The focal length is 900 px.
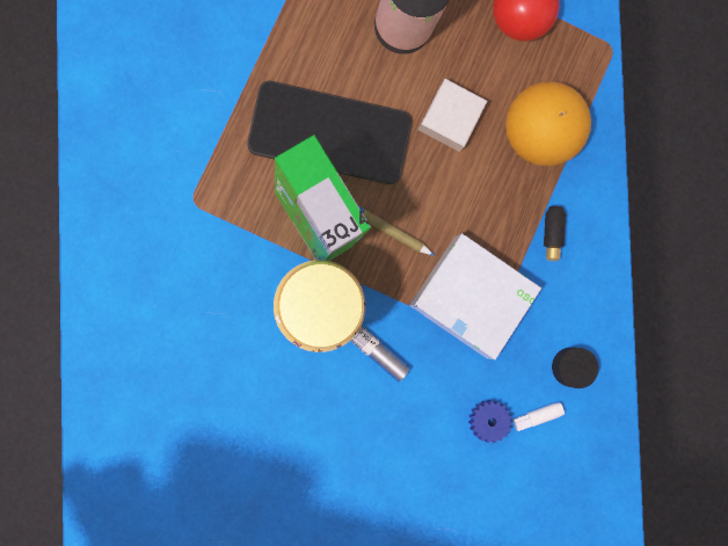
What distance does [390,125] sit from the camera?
2.844ft

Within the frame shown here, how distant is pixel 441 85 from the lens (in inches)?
34.04

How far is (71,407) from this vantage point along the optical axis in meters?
0.83

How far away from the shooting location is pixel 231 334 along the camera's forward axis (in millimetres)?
852

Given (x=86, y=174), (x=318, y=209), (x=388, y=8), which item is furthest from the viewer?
(x=86, y=174)

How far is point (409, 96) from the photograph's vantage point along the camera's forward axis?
0.88m

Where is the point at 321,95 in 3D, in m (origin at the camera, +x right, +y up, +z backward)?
(-0.040, 0.170, -0.862)

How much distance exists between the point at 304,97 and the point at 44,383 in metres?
1.11

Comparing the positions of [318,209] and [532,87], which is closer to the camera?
[318,209]

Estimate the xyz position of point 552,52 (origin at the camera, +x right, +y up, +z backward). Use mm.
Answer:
(187, 219, -896)

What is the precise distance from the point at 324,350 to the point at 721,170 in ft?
4.71

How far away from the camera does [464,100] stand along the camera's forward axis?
2.810 ft

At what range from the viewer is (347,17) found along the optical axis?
877mm

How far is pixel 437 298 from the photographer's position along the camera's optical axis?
0.83 metres

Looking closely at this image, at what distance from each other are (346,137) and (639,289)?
117.3 cm

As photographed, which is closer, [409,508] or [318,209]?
[318,209]

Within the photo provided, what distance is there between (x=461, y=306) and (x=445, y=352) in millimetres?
60
